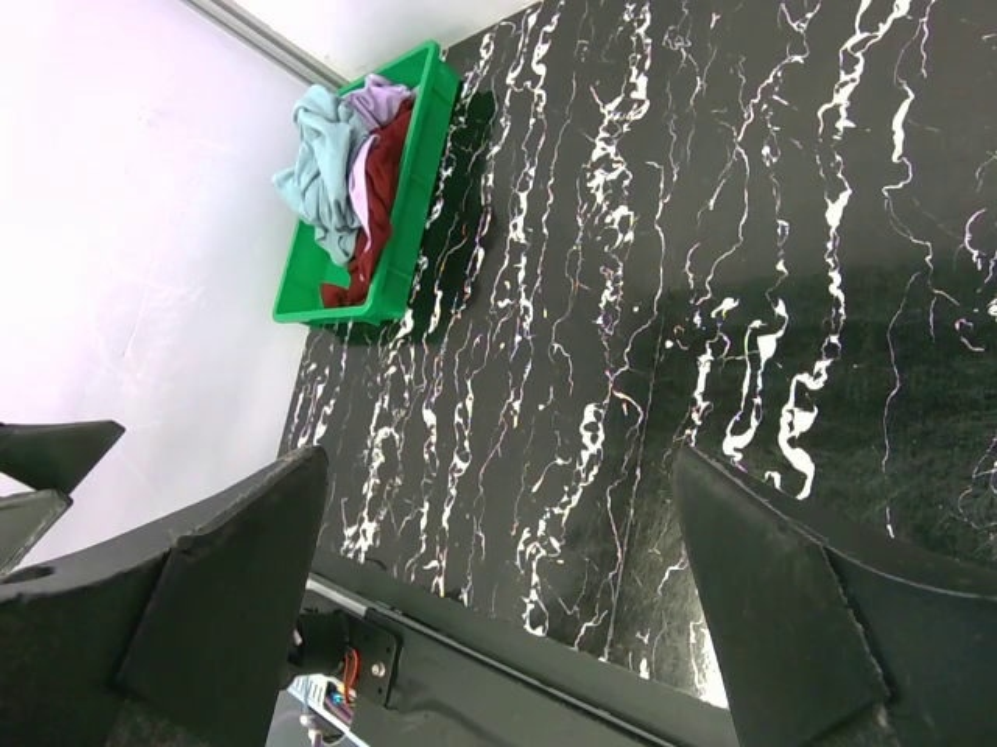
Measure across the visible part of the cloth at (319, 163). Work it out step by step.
Actual span ~ 18.5 cm
Endpoints: (314, 233), (325, 89)
Span in pixels = sqrt((325 - 314)**2 + (233 - 89)**2) = 144 px
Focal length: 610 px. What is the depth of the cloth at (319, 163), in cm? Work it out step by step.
Distance = focal length * actual span / span in pixels = 610 * 18.5 / 144 = 78.4 cm
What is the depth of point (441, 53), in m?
0.863
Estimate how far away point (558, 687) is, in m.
0.494
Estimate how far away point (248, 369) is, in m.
0.894
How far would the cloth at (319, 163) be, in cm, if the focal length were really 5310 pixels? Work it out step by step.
Distance = focal length * actual span / span in pixels = 5310 * 18.5 / 144 = 682.2 cm
